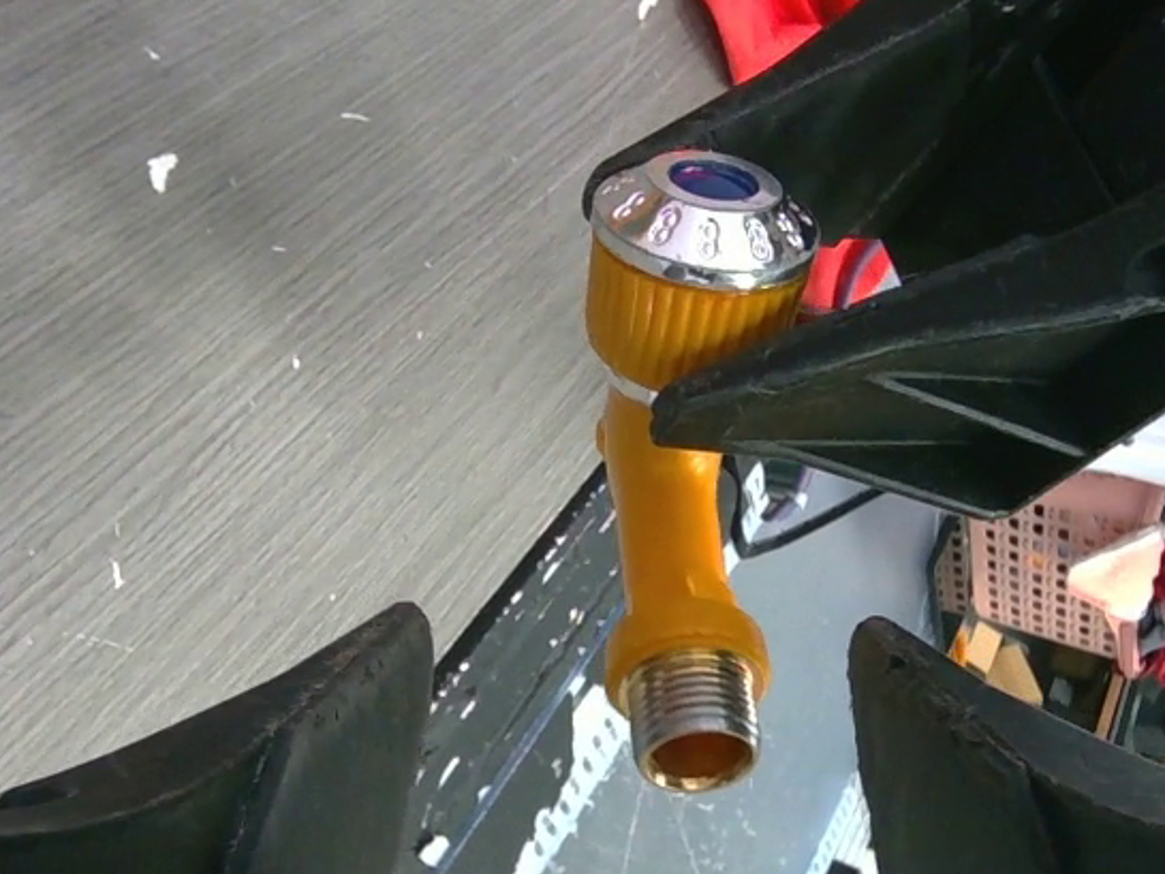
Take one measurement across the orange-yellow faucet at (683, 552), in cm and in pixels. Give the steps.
Real span: about 10.4 cm
Endpoints: (668, 786), (709, 153)
Span in pixels = sqrt((709 - 668)^2 + (786 - 153)^2) = 634 px
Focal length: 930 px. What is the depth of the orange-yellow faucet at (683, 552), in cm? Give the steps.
Distance from the camera = focal length * real span / span in pixels = 930 * 10.4 / 634 = 15.3 cm
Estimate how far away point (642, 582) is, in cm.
15.6
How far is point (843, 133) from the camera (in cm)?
17.2
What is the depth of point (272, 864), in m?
0.087
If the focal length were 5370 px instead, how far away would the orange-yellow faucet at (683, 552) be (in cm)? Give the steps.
Distance from the camera = focal length * real span / span in pixels = 5370 * 10.4 / 634 = 88.1 cm
